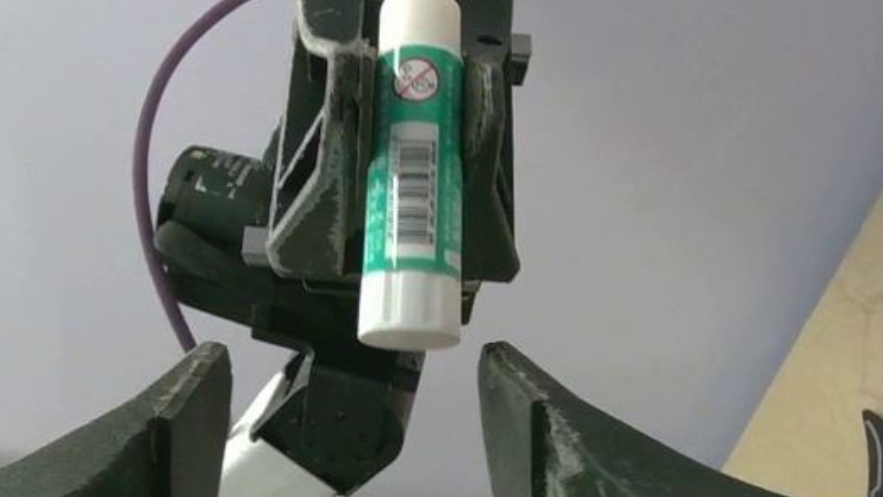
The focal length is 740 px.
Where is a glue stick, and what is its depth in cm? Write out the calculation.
Pixel: (410, 280)
Edges: (369, 167), (461, 168)
Apparent size = √((461 − 369)² + (168 − 167)²) = 92 px
Real size ≈ 1.8 cm
Distance = focal length × real size ÷ apparent size = 740 × 1.8 ÷ 92 = 14.5 cm
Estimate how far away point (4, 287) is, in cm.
78.1
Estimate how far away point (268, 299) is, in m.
0.320
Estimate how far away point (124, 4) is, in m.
0.699
